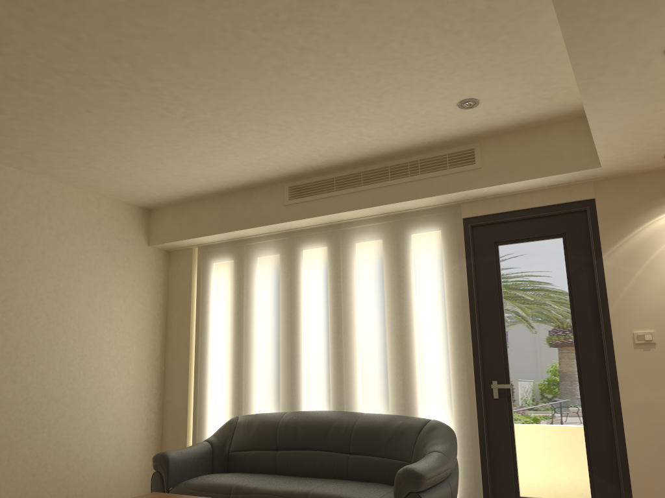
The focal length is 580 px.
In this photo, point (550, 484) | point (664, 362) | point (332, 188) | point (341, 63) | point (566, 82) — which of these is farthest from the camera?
point (332, 188)

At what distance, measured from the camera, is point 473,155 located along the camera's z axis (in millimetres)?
4669

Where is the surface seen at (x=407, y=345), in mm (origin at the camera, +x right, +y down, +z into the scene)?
(626, 804, 4803)

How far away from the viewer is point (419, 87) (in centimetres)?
368

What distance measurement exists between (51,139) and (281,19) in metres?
2.35

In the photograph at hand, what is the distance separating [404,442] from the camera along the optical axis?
4268mm

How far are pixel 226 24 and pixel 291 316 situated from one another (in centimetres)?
303

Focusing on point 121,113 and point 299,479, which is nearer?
point 121,113

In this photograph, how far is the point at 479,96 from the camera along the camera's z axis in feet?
12.5

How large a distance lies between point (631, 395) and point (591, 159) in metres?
1.67

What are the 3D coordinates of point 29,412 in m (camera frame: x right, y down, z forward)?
(-2.50, 1.35, 4.76)

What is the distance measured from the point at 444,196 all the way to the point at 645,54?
215 centimetres

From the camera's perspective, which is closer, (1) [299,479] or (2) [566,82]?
(2) [566,82]

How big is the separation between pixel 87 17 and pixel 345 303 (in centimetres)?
311

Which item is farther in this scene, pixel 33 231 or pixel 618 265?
pixel 33 231

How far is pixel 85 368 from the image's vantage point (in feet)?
17.3

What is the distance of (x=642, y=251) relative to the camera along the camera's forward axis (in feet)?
13.4

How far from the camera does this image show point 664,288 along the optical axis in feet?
13.1

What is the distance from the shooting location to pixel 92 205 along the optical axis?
5564 mm

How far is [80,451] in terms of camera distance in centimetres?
513

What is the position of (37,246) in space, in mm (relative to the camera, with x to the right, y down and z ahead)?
(-2561, -20, 5008)

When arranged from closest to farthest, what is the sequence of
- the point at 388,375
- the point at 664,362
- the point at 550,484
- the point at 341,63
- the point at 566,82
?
the point at 341,63 → the point at 566,82 → the point at 664,362 → the point at 550,484 → the point at 388,375

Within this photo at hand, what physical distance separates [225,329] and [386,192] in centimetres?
221
